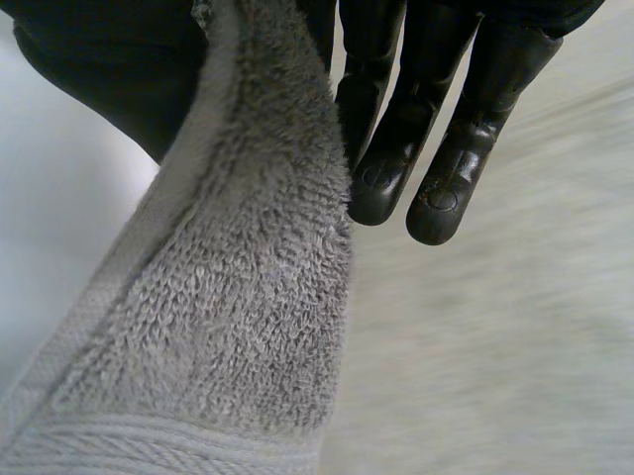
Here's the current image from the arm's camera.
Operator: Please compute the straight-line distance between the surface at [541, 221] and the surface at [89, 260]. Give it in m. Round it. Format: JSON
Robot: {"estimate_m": 0.60}
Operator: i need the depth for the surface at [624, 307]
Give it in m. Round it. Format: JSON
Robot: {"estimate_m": 0.49}
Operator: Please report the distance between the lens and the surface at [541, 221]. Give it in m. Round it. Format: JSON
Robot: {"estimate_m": 0.54}
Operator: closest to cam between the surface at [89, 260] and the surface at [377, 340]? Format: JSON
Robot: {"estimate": "surface at [89, 260]"}
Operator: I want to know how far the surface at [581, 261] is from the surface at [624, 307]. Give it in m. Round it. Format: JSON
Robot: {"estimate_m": 0.07}
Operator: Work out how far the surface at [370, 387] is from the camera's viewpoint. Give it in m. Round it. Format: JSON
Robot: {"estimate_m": 0.55}
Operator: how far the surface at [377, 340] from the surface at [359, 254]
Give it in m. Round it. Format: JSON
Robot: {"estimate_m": 0.13}
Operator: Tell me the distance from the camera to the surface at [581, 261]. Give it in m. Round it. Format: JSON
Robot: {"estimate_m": 0.52}
